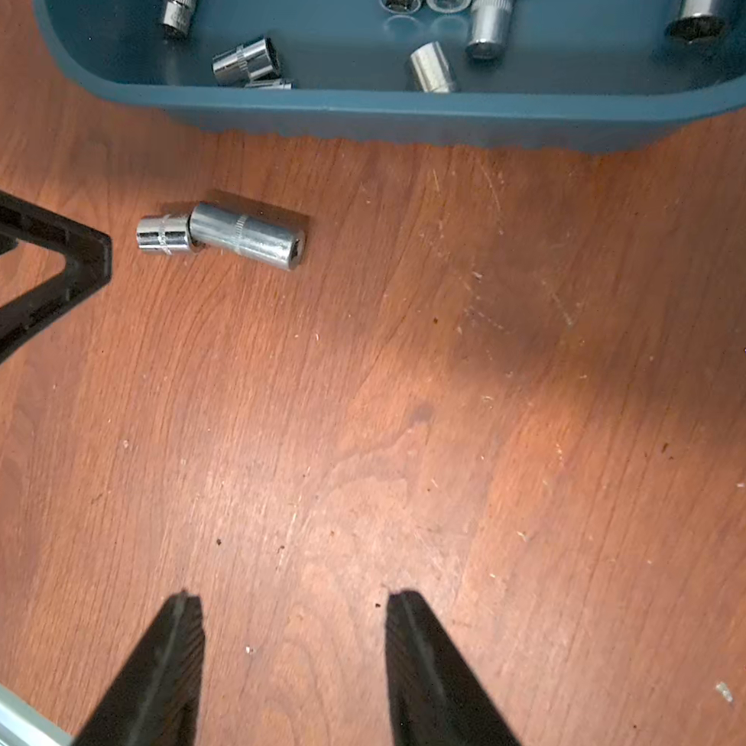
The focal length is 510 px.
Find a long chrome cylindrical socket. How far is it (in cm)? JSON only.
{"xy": [242, 234], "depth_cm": 21.1}
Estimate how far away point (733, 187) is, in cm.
17.0
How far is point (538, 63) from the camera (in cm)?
18.7
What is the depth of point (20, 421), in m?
0.269
